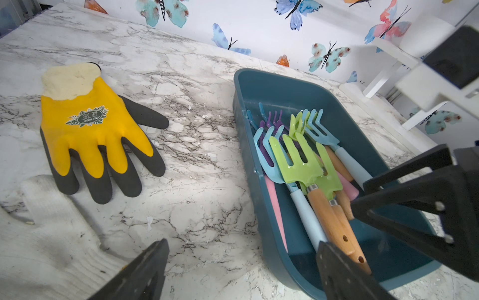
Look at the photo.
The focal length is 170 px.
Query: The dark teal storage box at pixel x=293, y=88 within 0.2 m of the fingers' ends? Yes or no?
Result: no
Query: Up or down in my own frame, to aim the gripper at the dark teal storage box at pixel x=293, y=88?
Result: Shift up.
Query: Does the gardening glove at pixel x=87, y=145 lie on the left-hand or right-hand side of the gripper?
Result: Left, that's it.
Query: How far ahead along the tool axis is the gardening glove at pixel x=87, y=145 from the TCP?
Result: Roughly 11.9 cm ahead of the tips.
